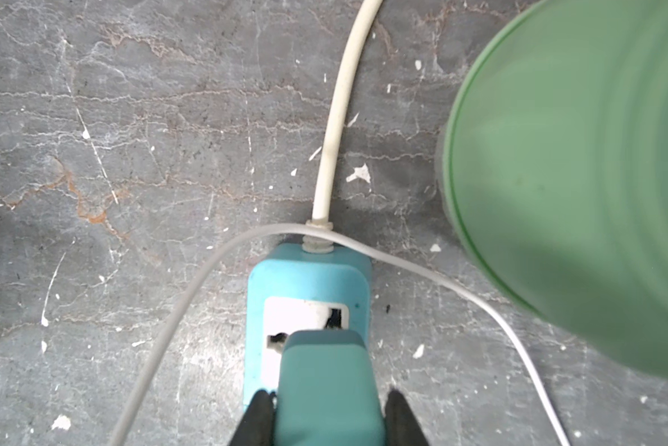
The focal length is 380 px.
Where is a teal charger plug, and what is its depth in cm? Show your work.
Location: (308, 292)
Edges: (246, 323), (368, 328)
Span in pixels = sqrt((368 - 246)**2 + (328 - 323)**2) = 122 px
True span ~ 4.6 cm
Depth = focal length * true span / span in pixels = 380 * 4.6 / 122 = 14.3 cm
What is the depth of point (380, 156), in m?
0.169
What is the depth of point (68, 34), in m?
0.186
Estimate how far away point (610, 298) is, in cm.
6.0
